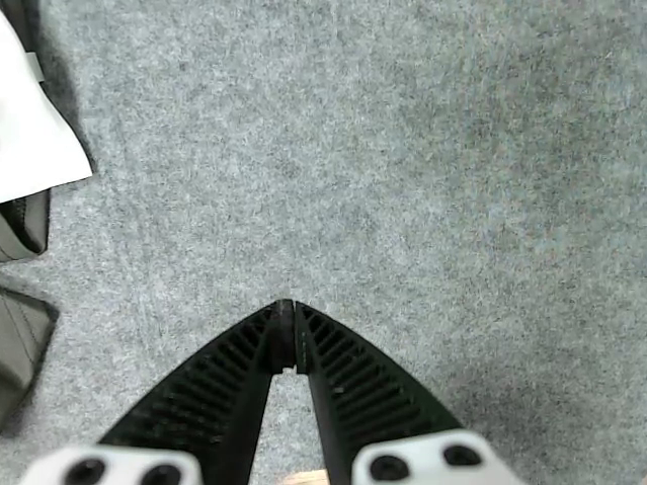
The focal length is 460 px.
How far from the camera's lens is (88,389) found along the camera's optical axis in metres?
0.25

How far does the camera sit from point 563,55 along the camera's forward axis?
0.23 metres

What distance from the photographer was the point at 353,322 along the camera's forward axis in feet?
0.81

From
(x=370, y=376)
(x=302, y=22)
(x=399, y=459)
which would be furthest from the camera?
(x=302, y=22)

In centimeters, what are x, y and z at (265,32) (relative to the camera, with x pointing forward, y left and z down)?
(22.5, 2.8, -10.3)

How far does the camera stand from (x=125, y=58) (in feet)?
0.75

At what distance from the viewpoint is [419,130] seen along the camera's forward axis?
0.23 metres

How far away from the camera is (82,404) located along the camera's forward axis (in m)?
0.26

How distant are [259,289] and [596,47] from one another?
20.4cm

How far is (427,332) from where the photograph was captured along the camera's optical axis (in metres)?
0.25

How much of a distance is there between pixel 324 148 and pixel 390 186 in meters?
0.04

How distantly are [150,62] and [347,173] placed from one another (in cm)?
11.3

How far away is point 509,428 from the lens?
0.25 m

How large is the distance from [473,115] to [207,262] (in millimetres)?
154

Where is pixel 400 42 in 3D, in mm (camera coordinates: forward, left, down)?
(225, -37, -97)

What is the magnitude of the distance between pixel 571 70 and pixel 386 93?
0.292ft

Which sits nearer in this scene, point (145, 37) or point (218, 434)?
point (218, 434)

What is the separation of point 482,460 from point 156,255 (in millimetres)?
205

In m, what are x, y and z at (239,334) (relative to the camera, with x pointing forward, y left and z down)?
(0.114, 0.021, 0.023)

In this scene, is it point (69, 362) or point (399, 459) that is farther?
point (69, 362)

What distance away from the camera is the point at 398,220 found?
238mm

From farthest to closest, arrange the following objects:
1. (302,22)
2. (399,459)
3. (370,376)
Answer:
(302,22) > (370,376) > (399,459)

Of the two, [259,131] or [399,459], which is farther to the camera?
[259,131]
